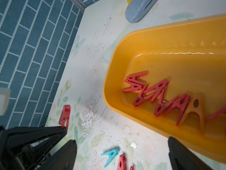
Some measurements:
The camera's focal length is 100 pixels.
- What left-right shift would put the TCP in line with the orange pin at (195, 108), in inches? Answer in JSON. Use signs: + is right.
- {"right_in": 5.1}
- How far are the fingers' ends from the pins at (160, 99), in inches? Answer in JSON.
- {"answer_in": 5.4}
- how far forward must the claw go to be level with the orange pin at (195, 108)
Use inches. Answer in JSON.
- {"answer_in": 2.7}
